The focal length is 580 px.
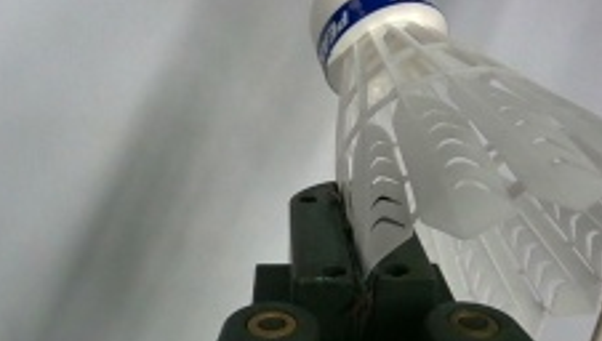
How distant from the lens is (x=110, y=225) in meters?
0.216

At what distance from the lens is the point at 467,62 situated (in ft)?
0.314

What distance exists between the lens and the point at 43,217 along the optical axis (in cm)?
21.1

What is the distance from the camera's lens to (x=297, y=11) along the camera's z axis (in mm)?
244

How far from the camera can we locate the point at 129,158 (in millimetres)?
221

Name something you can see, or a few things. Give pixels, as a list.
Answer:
- white feather shuttlecock (464, 145)

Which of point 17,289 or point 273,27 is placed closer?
point 17,289

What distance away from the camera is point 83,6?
22.7 centimetres

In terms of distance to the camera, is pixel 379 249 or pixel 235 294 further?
pixel 235 294

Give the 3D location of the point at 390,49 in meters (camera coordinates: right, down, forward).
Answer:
(0.017, -0.023, 0.111)

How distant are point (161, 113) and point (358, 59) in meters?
0.129

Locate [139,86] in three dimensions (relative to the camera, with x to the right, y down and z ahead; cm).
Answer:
(-6.3, -3.2, 22.6)

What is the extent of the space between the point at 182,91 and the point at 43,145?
56 mm

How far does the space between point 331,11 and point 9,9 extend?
150 millimetres

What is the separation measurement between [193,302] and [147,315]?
1.8cm

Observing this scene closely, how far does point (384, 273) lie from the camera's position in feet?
0.282

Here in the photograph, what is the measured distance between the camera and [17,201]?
0.690 ft

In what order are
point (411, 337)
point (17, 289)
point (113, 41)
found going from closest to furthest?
point (411, 337), point (17, 289), point (113, 41)
